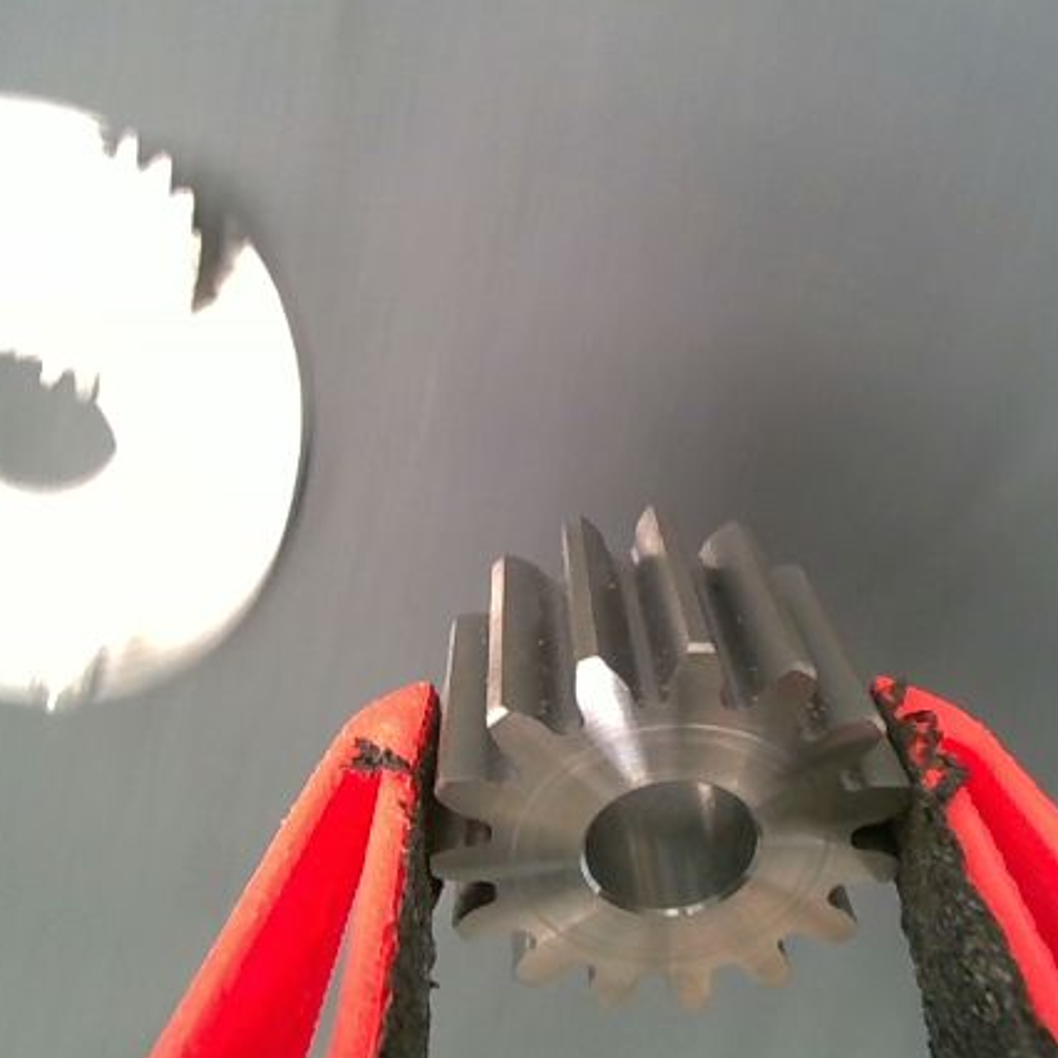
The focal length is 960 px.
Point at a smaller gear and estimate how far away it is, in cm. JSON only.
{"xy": [659, 808], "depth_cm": 8.7}
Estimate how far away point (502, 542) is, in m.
0.241
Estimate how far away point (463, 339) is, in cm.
23.0
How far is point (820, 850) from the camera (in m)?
0.084
